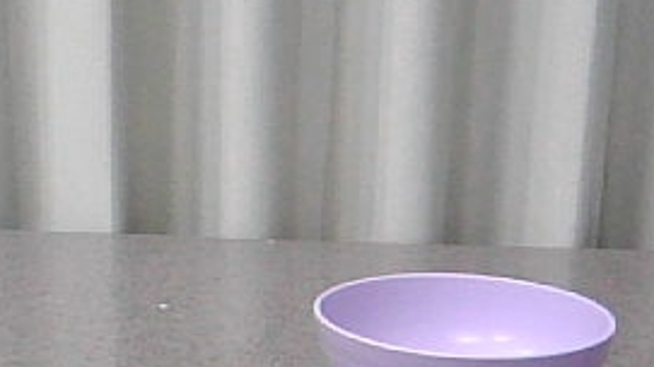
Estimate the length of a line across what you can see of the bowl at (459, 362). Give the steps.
Actual size ≈ 11.6 cm
Edge pixels: (329, 362), (604, 362)
Size in pixels = 604 − 329 = 275 px
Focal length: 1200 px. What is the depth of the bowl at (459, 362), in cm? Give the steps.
Distance = focal length × actual size ÷ size in pixels = 1200 × 11.6 ÷ 275 = 50.6 cm
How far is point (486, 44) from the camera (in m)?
0.926
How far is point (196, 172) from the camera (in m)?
0.973
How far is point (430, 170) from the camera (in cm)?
93.8
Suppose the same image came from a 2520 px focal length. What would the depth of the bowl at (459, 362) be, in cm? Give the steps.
Distance = focal length × actual size ÷ size in pixels = 2520 × 11.6 ÷ 275 = 106.3 cm
